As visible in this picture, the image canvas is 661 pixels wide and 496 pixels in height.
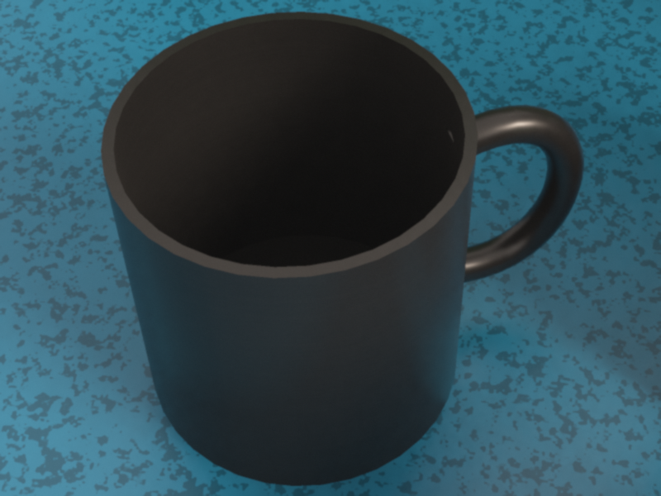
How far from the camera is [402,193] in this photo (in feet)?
1.152

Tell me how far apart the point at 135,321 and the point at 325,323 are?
0.357ft

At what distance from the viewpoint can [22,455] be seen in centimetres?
33.9

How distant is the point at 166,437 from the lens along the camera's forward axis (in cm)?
34.2

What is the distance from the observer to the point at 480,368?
0.354 m

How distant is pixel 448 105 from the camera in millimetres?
304

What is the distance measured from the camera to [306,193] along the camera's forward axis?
0.369 m

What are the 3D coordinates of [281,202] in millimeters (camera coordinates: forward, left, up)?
(371, 15, 14)

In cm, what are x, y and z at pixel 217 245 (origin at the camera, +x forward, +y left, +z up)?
(37.2, 3.4, 0.1)

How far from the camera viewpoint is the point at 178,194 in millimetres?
343

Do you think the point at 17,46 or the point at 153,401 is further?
the point at 17,46

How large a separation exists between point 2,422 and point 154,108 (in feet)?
0.337

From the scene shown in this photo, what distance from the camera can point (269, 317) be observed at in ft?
0.896

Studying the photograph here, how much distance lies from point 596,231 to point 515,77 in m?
0.076

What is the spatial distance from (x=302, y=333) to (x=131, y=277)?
0.050 meters

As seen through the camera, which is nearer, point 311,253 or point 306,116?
point 306,116

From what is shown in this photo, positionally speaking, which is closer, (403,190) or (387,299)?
(387,299)
